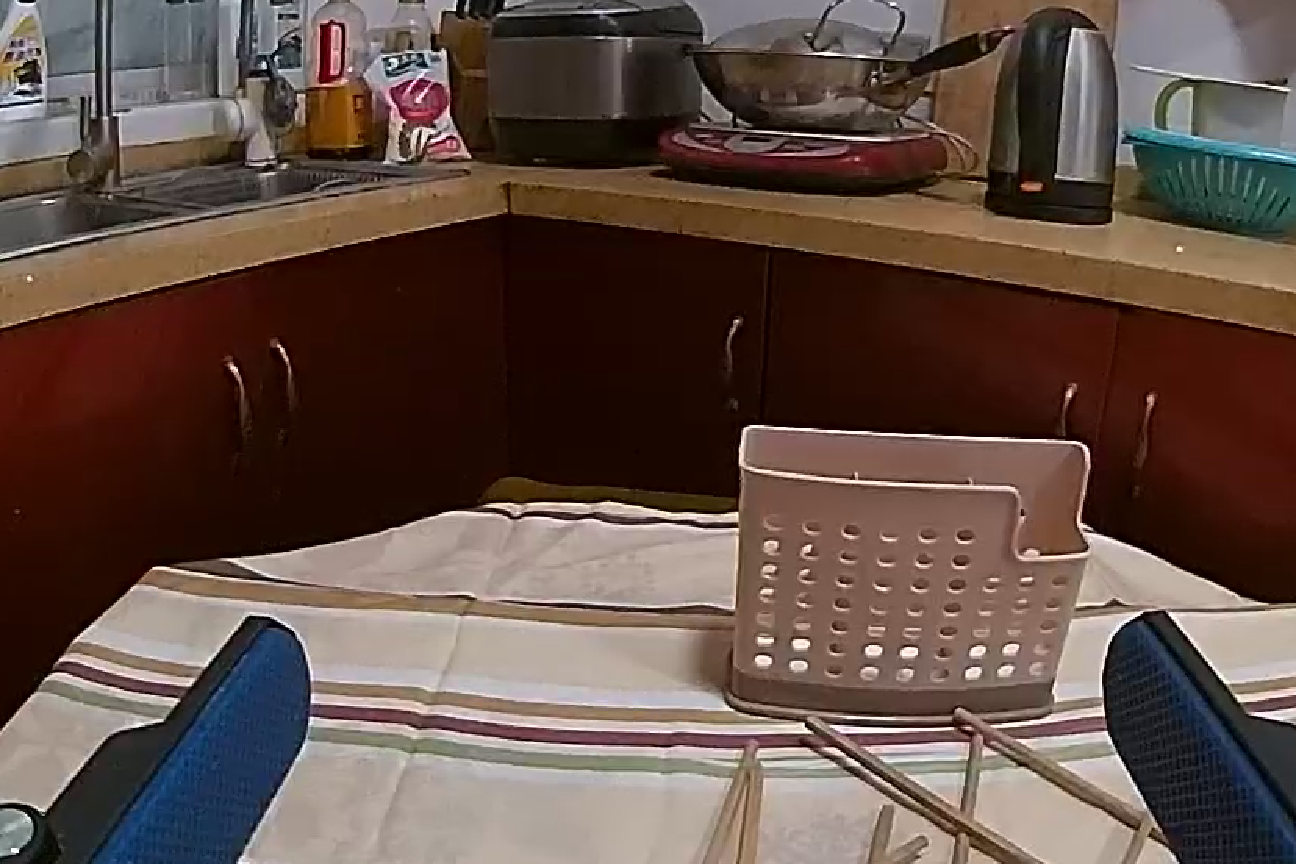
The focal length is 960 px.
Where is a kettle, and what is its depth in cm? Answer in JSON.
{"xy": [1051, 155], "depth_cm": 96.1}
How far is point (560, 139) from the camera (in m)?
1.251
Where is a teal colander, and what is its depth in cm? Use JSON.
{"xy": [1259, 191], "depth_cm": 96.7}
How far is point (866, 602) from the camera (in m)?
0.468
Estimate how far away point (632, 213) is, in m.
1.062
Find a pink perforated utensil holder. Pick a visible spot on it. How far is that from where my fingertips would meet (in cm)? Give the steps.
Where the fingertips would meet: at (705, 607), depth: about 13.1 cm
Pink perforated utensil holder: at (904, 572), depth: about 46.1 cm
Forward = object depth - fingertip depth = 46.1 - 13.1 = 33.0 cm
Right of the fingertips: about 9.8 cm
Down from the fingertips: about 7.2 cm
Straight-line distance = sqrt(forward^2 + right^2 + down^2) = sqrt(33.0^2 + 9.8^2 + 7.2^2) = 35.2 cm
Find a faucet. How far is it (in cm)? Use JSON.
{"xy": [96, 163], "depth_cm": 104.2}
